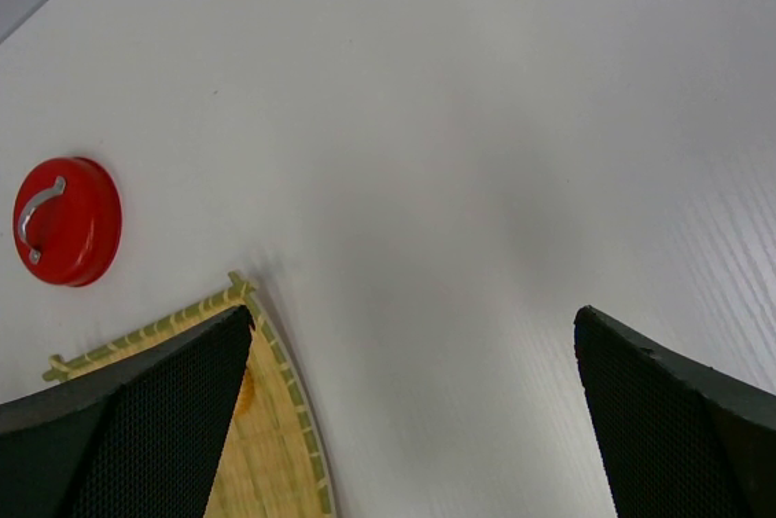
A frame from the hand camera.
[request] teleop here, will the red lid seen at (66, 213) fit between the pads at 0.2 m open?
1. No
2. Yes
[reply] 2.
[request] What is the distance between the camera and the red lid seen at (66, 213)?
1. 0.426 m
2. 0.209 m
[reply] 1.
